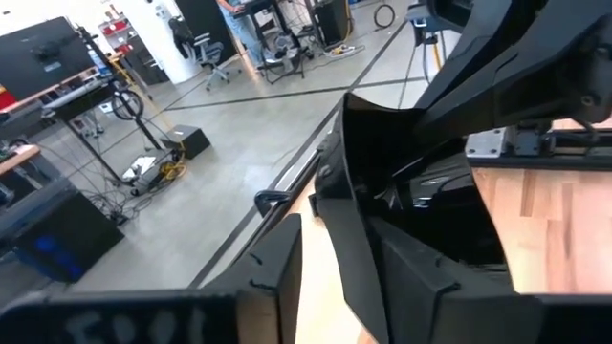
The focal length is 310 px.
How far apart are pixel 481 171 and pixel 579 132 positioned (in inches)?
5.68

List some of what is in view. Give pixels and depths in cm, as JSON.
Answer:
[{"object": "glossy black dish", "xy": [421, 205], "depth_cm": 14.4}]

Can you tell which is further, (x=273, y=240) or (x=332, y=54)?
(x=332, y=54)

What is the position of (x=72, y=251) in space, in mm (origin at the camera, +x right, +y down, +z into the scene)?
(-1671, 545, 2164)

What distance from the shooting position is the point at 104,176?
3.170 metres

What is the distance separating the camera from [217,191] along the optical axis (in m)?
2.458

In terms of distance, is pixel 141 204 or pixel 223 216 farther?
pixel 141 204

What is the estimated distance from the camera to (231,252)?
6.044 ft

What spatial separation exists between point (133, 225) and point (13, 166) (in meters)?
0.857

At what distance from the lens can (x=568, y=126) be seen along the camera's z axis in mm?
471

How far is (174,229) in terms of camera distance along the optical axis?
2270mm

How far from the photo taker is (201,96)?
15.630 ft

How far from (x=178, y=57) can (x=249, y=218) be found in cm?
419.8

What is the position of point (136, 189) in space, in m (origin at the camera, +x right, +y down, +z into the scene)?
(-1.607, 0.139, 2.869)

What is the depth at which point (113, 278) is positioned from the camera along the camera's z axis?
6.810 ft

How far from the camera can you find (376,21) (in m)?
4.366

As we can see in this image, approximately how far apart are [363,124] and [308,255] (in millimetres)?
387

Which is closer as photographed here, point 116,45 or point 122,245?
point 122,245
